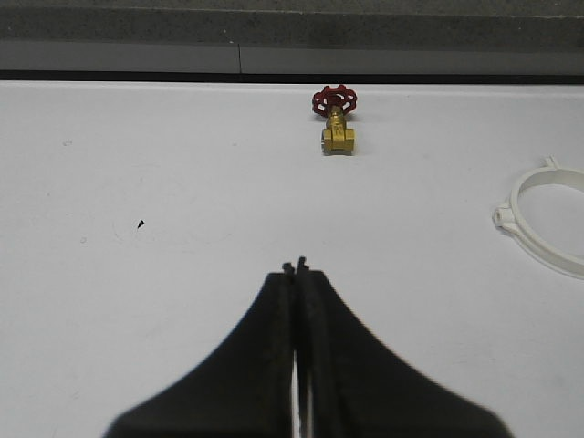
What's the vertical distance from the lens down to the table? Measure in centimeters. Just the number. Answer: 34
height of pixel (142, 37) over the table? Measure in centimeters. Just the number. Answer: 6
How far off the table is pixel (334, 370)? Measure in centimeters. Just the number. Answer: 27
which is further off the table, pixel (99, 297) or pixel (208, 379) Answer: pixel (208, 379)
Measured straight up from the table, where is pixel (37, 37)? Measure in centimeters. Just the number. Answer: 6
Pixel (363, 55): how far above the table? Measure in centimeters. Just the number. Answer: 4
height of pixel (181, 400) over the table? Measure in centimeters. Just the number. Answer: 27
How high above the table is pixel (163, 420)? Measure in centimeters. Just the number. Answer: 28
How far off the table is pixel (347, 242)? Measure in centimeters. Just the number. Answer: 0
